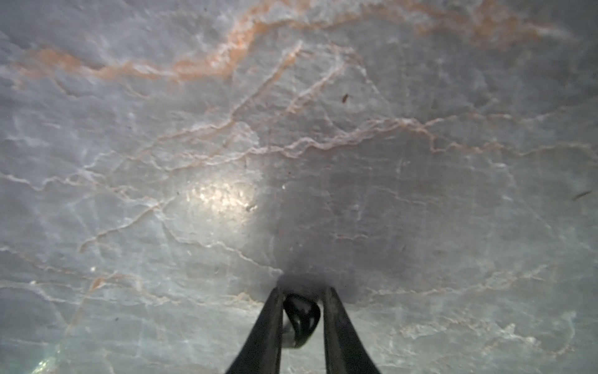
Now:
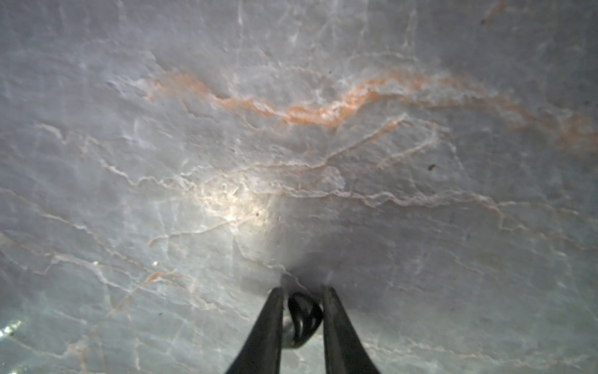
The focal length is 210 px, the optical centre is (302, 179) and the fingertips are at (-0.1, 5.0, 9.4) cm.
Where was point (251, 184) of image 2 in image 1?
[161, 161]
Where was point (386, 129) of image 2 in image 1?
[286, 64]
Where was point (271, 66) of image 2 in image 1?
[138, 17]
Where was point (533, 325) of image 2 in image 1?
[487, 246]
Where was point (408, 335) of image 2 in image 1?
[366, 284]
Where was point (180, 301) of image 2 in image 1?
[131, 301]
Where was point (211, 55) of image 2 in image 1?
[68, 19]
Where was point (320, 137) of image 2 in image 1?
[216, 90]
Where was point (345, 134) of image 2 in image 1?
[243, 81]
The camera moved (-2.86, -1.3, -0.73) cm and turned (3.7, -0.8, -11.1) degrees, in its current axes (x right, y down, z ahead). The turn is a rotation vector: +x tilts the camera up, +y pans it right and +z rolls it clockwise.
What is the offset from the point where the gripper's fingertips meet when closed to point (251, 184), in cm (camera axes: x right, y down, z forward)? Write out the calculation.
Same point in image 1: (161, 161)
Lens distortion: small
Without the rotation = (161, 161) rotated by (-3.7, 0.8, 11.1) degrees = (171, 149)
Parallax in x = 171 − 251 = -80 px
Pixels from centre = 171 − 302 = -131 px
Depth = (focal length × move right − pixels from centre × move ahead) / parallax = (210 × (-2.86) − (-131) × (-0.73)) / (-80) = (-600.6 − 95.63) / (-80) = -696.23 / (-80) = 8.7 cm
Right of the camera = (x − centre x) × depth / focal length = (251 − 302) × 8.7 / 210 = -2.1 cm
Down from the camera = (y − centre y) × depth / focal length = (184 − 179) × 8.7 / 210 = 0.2 cm
From the fingertips = (right, down, depth) − fingertips = (-2.1, 0.2, 8.7) − (-0.1, 5.0, 9.4) = (-2.0, -4.8, -0.7) cm
Between the fingers? no
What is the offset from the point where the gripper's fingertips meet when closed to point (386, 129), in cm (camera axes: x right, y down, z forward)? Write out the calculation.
Same point in image 1: (286, 64)
Lens distortion: small
Without the rotation = (286, 64) rotated by (-3.7, 0.8, 11.1) degrees = (310, 80)
Parallax in x = 310 − 386 = -76 px
Pixels from centre = 310 − 302 = 8 px
Depth = (focal length × move right − pixels from centre × move ahead) / parallax = (210 × (-2.86) − 8 × (-0.73)) / (-76) = (-600.6 − (-5.84)) / (-76) = -594.76 / (-76) = 7.8 cm
Right of the camera = (x − centre x) × depth / focal length = (386 − 302) × 7.8 / 210 = 3.1 cm
Down from the camera = (y − centre y) × depth / focal length = (129 − 179) × 7.8 / 210 = -1.9 cm
From the fingertips = (right, down, depth) − fingertips = (3.1, -1.9, 7.8) − (-0.1, 5.0, 9.4) = (3.2, -6.9, -1.6) cm
Between the fingers? no
